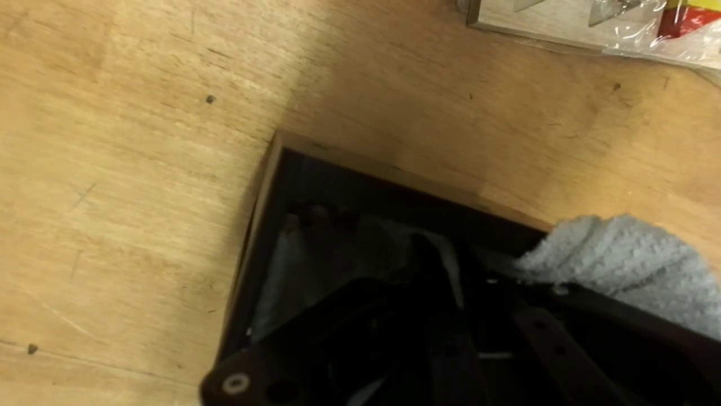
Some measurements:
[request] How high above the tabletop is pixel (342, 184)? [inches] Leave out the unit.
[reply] 4.9
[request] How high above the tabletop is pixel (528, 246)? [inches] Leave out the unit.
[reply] 5.1
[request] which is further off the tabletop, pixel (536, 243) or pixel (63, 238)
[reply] pixel (536, 243)
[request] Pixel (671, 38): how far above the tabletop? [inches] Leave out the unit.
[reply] 0.9
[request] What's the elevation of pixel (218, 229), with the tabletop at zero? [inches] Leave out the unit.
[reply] 0.0
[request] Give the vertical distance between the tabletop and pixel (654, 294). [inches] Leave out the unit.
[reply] 5.7
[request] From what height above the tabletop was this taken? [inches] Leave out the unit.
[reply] 9.4
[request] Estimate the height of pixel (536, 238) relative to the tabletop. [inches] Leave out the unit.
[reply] 5.1
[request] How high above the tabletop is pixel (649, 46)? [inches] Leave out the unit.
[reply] 0.6
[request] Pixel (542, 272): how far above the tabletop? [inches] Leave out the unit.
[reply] 5.1
